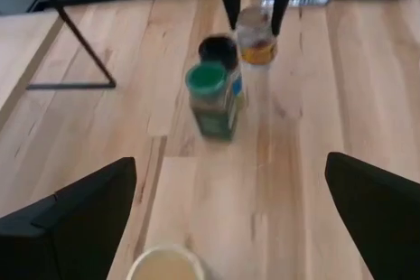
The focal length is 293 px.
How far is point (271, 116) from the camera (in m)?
0.386
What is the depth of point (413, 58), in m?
0.393
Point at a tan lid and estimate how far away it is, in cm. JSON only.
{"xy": [169, 264], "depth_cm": 21.1}
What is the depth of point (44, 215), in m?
0.063
